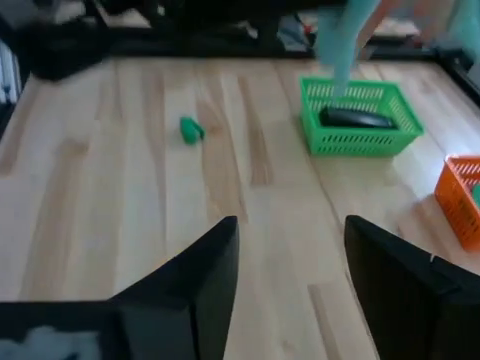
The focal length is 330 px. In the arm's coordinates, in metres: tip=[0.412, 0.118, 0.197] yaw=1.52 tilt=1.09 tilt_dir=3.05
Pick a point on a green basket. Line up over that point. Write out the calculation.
Green basket: pixel (390, 135)
Where the gripper would land: below the picture
Error right in the picture ≈ 0.155 m
Error up in the picture ≈ 0.253 m
Picture right, in the arm's axes = (cos(yaw), sin(yaw)) = (cos(1.52), sin(1.52)) = (0.051, 0.999)
Picture up, in the arm's axes = (-sin(yaw), cos(yaw)) = (-0.999, 0.051)
Move = error right × picture right + error up × picture up = 0.155 × (0.051, 0.999) + 0.253 × (-0.999, 0.051) = (-0.245, 0.168) m
Target = tip + move = (0.412, 0.118) + (-0.245, 0.168) = (0.167, 0.286) m
Distance to move = √((-0.245)² + 0.168²) = 0.297 m
Already lined up (within 0.02 m)? 0.297 ≥ 0.02, so no
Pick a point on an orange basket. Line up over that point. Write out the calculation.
Orange basket: pixel (460, 214)
Where the gripper would land: below the picture
Error right in the picture ≈ 0.224 m
Error up in the picture ≈ 0.158 m
Picture right, in the arm's axes = (cos(yaw), sin(yaw)) = (cos(1.52), sin(1.52)) = (0.051, 0.999)
Picture up, in the arm's axes = (-sin(yaw), cos(yaw)) = (-0.999, 0.051)
Move = error right × picture right + error up × picture up = 0.224 × (0.051, 0.999) + 0.158 × (-0.999, 0.051) = (-0.146, 0.232) m
Target = tip + move = (0.412, 0.118) + (-0.146, 0.232) = (0.266, 0.350) m
Distance to move = √((-0.146)² + 0.232²) = 0.274 m
Already lined up (within 0.02 m)? 0.274 ≥ 0.02, so no
